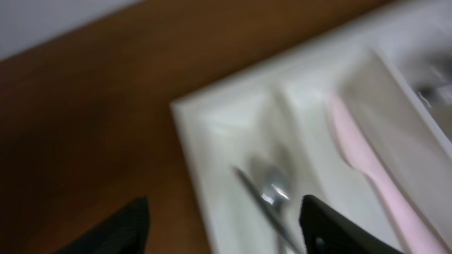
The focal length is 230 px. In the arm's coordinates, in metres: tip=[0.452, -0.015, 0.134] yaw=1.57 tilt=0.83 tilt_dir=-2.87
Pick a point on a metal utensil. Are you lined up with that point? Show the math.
Metal utensil: pixel (267, 208)
Going straight down, the gripper lands at: (266, 207)
Offset right in the picture ≈ 0.000 m
Offset up in the picture ≈ -0.001 m
Picture right, in the arm's axes = (cos(yaw), sin(yaw)) = (cos(1.57), sin(1.57)) = (0.001, 1.000)
Picture up, in the arm's axes = (-sin(yaw), cos(yaw)) = (-1.000, 0.001)
Move = offset right * picture right + offset up * picture up = 0.000 * (0.001, 1.000) + (-0.001) * (-1.000, 0.001) = (0.001, 0.000) m
Target = tip + move = (0.452, -0.015) + (0.001, 0.000) = (0.453, -0.015) m
Distance to move = sqrt(0.001^2 + 0.000^2) = 0.001 m
Lined up (within 0.02 m)? 0.001 < 0.02, so yes
